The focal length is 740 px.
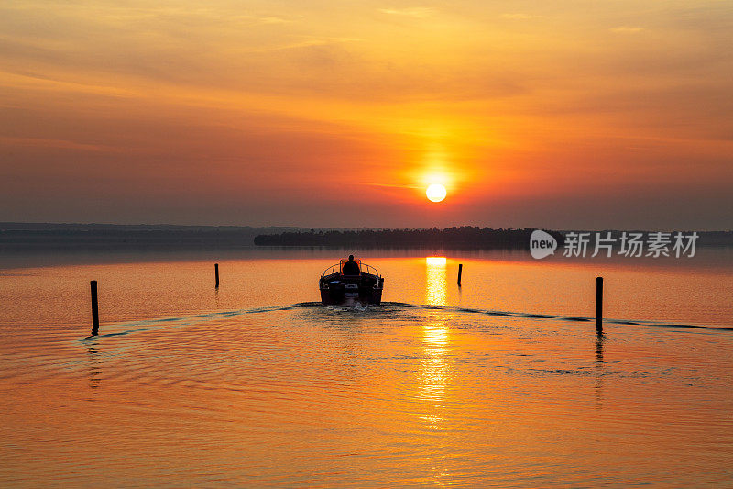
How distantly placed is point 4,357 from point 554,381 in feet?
61.2

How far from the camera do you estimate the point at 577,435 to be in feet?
50.5

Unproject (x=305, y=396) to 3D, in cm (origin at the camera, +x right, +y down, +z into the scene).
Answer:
(-159, 397, 1923)

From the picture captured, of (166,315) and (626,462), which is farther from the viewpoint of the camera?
(166,315)

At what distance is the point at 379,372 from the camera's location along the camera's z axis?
23.4 m

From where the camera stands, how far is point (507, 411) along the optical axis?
1762 centimetres

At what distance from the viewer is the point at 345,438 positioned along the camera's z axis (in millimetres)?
15141

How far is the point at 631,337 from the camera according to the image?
33094 mm

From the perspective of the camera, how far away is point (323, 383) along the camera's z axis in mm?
21406

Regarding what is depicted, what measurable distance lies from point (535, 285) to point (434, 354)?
46.4m

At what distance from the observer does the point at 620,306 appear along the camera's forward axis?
50.5m

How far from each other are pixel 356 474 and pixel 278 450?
214 centimetres

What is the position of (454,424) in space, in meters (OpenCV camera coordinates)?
(1.93, 3.96, 16.25)

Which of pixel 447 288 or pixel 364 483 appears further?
pixel 447 288

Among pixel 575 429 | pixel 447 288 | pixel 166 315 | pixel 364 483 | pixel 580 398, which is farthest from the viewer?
pixel 447 288

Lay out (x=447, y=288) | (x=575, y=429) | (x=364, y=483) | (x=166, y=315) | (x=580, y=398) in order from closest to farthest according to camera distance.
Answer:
(x=364, y=483), (x=575, y=429), (x=580, y=398), (x=166, y=315), (x=447, y=288)

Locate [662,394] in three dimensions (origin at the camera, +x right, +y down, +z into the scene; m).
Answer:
(7.90, 4.00, 19.64)

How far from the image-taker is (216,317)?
40.6 metres

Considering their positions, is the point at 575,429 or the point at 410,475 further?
the point at 575,429

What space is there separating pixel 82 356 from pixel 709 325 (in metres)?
30.4

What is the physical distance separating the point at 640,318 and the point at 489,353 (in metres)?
18.6

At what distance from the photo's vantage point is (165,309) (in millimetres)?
45875

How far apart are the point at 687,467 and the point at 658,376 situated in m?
10.0
